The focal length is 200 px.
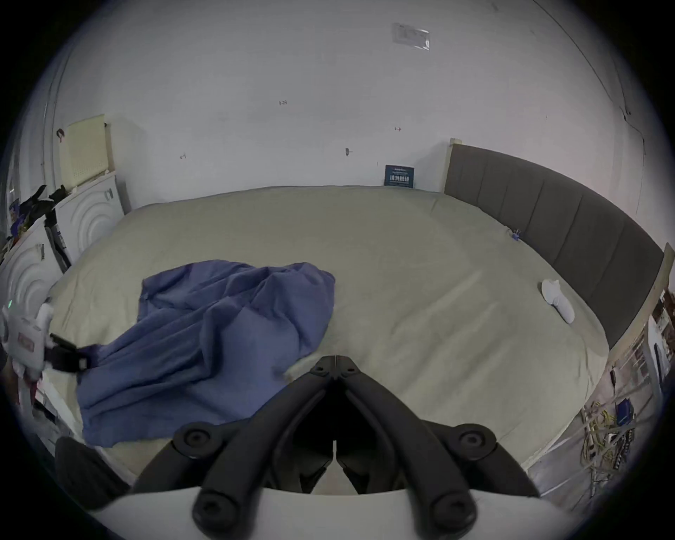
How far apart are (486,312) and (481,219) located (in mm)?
502

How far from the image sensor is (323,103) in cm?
78.8

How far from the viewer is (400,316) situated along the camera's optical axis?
0.985 ft

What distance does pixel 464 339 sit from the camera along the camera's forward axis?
259mm

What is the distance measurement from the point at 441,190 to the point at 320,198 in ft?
2.641

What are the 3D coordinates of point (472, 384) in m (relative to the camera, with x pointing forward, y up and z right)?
(0.201, -0.154, 0.182)

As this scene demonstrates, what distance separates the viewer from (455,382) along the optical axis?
20.7 cm

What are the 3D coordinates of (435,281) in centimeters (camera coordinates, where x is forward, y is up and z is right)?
(36.6, -2.1, 19.3)

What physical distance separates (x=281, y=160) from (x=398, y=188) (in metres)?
0.652

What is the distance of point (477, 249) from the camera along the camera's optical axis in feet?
1.501

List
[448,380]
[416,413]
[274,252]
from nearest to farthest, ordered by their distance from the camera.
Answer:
[416,413], [448,380], [274,252]

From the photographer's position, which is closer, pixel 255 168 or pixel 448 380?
pixel 448 380

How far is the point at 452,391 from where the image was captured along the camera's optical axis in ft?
0.649

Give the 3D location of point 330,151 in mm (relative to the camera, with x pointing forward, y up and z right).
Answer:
(947, 637, -36)

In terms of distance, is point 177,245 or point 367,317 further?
point 177,245

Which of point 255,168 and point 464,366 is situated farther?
point 255,168

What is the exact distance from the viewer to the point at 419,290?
0.347 metres

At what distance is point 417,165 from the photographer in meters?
1.011

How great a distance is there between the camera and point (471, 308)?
0.305m

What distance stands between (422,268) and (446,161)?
38.38 inches

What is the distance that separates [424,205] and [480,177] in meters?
0.330

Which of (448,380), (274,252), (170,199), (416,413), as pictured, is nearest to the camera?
(416,413)

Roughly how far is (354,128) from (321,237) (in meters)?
0.778
